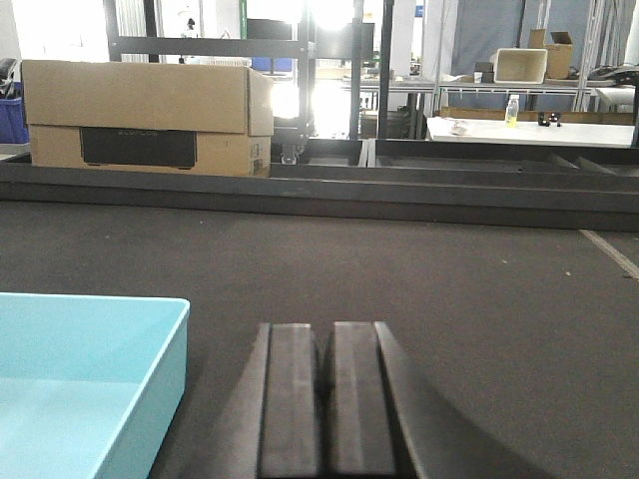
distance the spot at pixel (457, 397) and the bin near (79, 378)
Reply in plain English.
Straight line: 39.8 centimetres.
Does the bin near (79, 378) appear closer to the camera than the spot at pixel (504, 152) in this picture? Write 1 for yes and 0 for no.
1
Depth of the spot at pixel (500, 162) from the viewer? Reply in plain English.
I'd estimate 183.4 centimetres.
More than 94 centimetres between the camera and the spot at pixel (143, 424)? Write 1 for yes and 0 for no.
0
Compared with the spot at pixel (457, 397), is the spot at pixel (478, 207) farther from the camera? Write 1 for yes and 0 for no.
1
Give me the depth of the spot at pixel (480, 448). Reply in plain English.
Approximately 7.4 centimetres.
